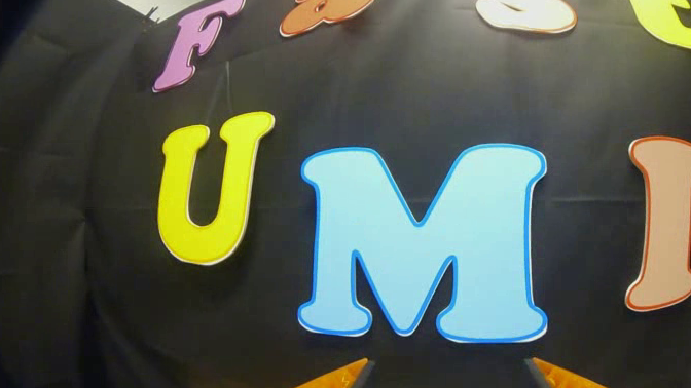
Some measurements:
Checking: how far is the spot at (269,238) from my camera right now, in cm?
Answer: 51.7cm
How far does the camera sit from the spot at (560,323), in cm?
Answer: 33.6cm
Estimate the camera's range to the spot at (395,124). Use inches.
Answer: 18.5in
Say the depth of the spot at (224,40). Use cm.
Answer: 69.8cm
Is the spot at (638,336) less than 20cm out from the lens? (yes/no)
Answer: no
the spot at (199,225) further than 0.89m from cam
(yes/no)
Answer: no
